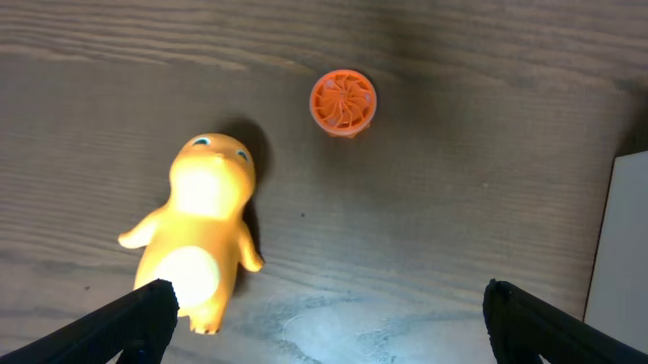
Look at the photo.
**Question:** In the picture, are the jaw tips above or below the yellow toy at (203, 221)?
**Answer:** The jaw tips appear below the yellow toy at (203, 221) in the picture.

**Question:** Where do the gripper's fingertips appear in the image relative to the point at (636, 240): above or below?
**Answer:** In the image, the gripper's fingertips are below the point at (636, 240).

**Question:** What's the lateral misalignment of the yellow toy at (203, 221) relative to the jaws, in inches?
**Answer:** That's 3.3 inches left.

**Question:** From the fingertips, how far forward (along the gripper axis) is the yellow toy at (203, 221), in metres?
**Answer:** Estimated 0.120 metres.

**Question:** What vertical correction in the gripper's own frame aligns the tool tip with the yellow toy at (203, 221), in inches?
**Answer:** Go 2.0 inches down.

